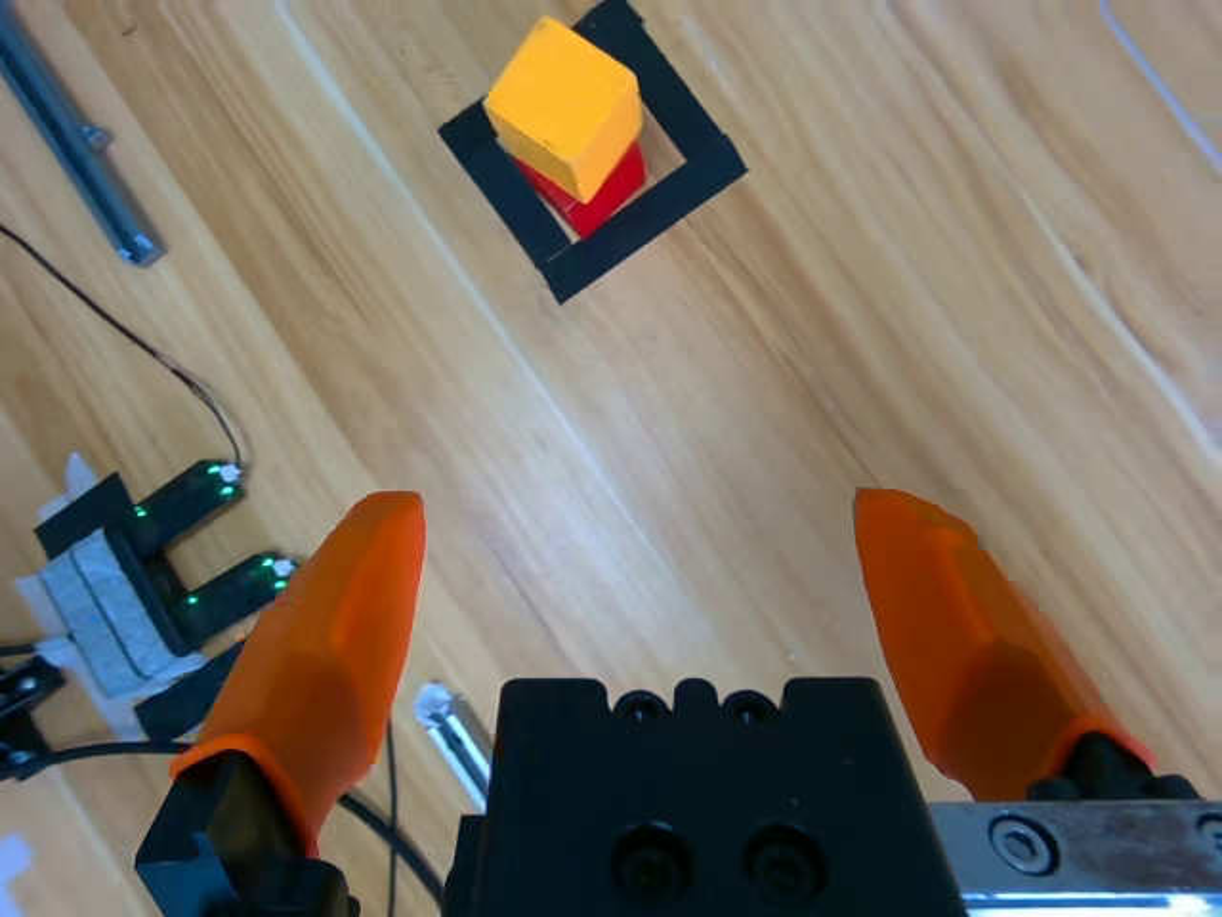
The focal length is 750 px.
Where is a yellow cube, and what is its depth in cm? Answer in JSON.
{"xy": [560, 107], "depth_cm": 25.8}
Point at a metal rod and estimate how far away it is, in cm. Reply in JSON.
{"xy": [73, 146], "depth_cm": 35.3}
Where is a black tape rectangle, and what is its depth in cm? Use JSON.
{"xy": [667, 197], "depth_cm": 33.4}
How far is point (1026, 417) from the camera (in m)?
0.32
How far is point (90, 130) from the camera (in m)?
0.36
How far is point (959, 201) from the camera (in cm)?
31.9
